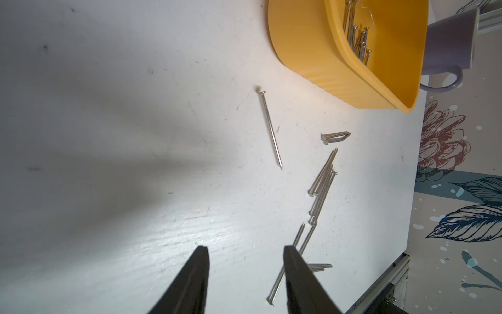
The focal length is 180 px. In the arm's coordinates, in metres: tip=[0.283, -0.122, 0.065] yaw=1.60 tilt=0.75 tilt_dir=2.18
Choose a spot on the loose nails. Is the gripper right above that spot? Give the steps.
Loose nails: at (322, 185)
Spot straight below the gripper: (206, 218)
Gap right in the picture ≈ 0.162 m
Gap up in the picture ≈ -0.001 m
Picture right, in the arm's axes = (cos(yaw), sin(yaw)) = (cos(1.60), sin(1.60)) = (-0.029, 1.000)
Picture up, in the arm's axes = (-sin(yaw), cos(yaw)) = (-1.000, -0.029)
Move = gap right · picture right + gap up · picture up = 0.162 · (-0.029, 1.000) + (-0.001) · (-1.000, -0.029) = (-0.004, 0.162) m
Target = tip + move = (0.283, -0.122) + (-0.004, 0.162) = (0.279, 0.040) m
Length of the move = √((-0.004)² + 0.162²) = 0.162 m
Lined up (within 0.02 m)? 0.162 ≥ 0.02, so no
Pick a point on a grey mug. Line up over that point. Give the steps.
Grey mug: at (448, 46)
Spot straight below the gripper: (206, 218)
Gap right in the picture ≈ 0.370 m
Gap up in the picture ≈ 0.191 m
Picture right, in the arm's axes = (cos(yaw), sin(yaw)) = (cos(1.60), sin(1.60)) = (-0.029, 1.000)
Picture up, in the arm's axes = (-sin(yaw), cos(yaw)) = (-1.000, -0.029)
Move = gap right · picture right + gap up · picture up = 0.370 · (-0.029, 1.000) + 0.191 · (-1.000, -0.029) = (-0.202, 0.364) m
Target = tip + move = (0.283, -0.122) + (-0.202, 0.364) = (0.081, 0.242) m
Length of the move = √((-0.202)² + 0.364²) = 0.416 m
Already lined up (within 0.02 m)? 0.416 ≥ 0.02, so no
